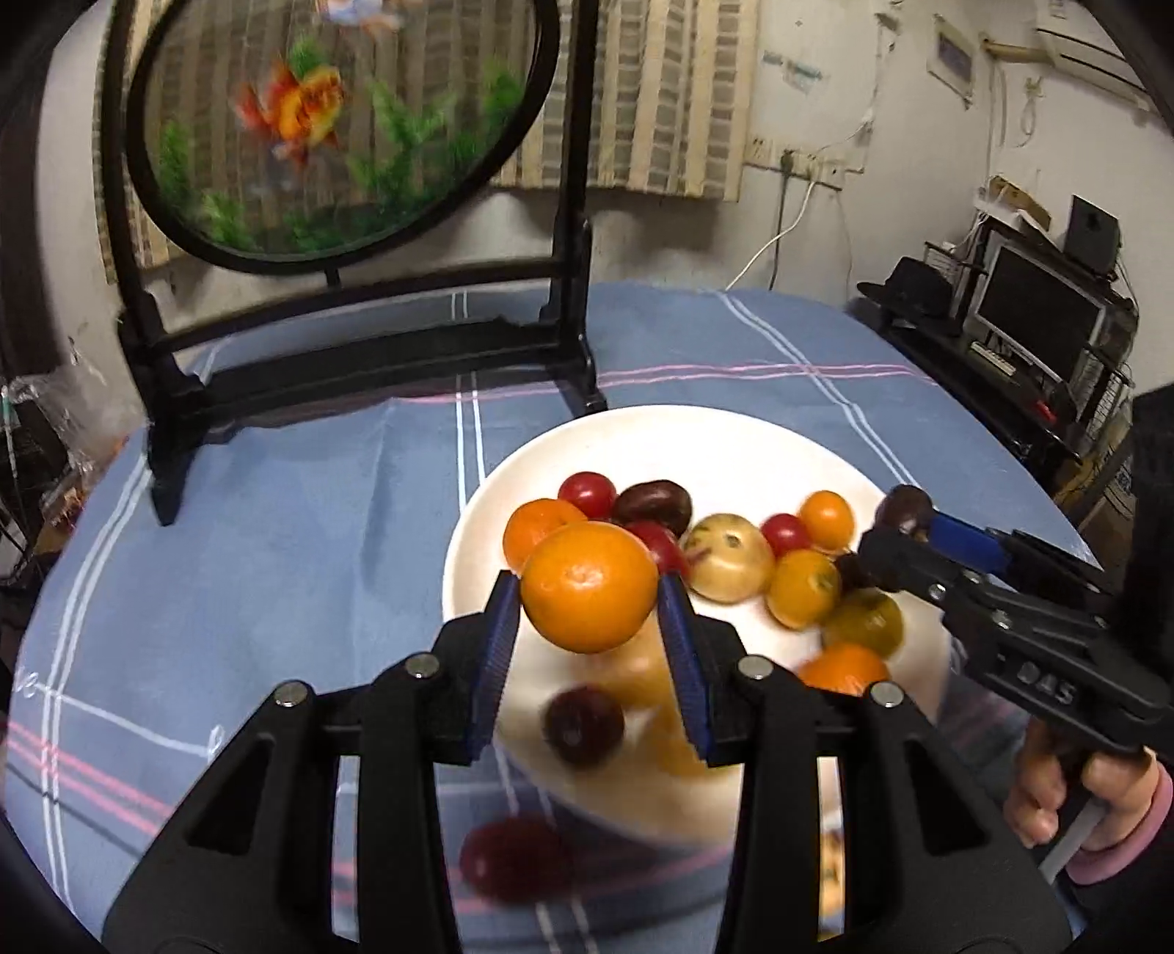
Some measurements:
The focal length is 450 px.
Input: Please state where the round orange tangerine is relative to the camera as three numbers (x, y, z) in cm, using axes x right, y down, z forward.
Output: (0.1, 2.9, 10.6)
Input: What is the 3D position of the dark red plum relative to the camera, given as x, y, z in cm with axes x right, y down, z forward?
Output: (-0.1, 8.9, 13.7)
